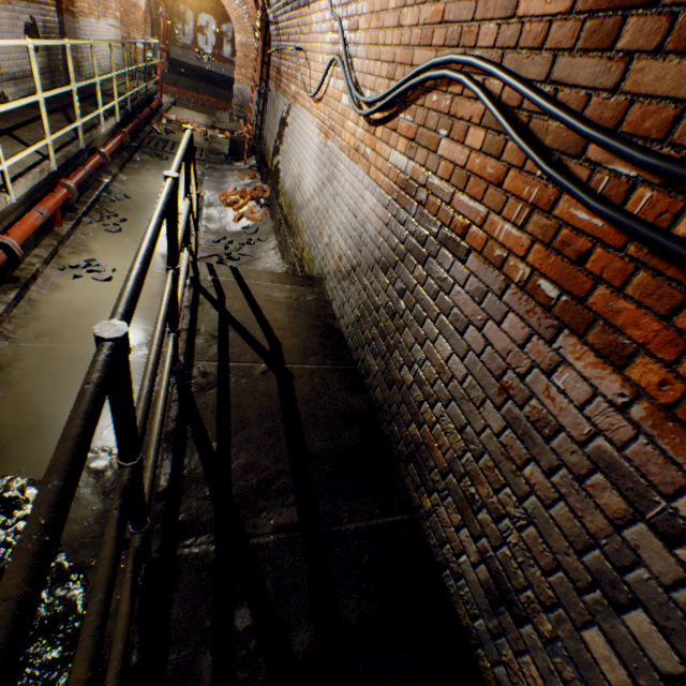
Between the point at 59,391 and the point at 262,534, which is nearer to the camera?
the point at 262,534

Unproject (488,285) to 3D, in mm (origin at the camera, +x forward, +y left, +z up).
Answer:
(1563, -662, 261)

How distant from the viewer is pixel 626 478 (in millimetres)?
1021

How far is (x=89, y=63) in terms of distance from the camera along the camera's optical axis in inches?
370

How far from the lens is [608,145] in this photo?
1000mm

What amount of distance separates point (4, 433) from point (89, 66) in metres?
11.5

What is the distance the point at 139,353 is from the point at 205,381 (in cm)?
182

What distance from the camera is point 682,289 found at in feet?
2.97

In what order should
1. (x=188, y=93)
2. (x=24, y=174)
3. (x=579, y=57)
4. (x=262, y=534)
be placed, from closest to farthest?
1. (x=579, y=57)
2. (x=262, y=534)
3. (x=24, y=174)
4. (x=188, y=93)

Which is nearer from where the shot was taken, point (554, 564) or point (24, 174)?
point (554, 564)

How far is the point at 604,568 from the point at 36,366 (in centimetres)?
429

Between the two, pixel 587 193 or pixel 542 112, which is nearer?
pixel 587 193

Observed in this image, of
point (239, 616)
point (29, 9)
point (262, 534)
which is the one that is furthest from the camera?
point (29, 9)

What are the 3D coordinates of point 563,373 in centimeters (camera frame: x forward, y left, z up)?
(122, -78, -11)

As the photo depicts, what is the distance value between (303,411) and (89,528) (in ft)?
5.47

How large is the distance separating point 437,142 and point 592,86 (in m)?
0.92

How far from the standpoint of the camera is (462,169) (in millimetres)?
1736

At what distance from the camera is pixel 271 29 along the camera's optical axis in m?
8.12

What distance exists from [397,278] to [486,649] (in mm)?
1989

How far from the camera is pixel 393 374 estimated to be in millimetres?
2338

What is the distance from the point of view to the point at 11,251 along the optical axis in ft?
11.9

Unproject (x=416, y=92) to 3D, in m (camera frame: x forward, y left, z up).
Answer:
(2.13, -0.46, 1.56)

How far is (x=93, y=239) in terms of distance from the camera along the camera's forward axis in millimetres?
5137
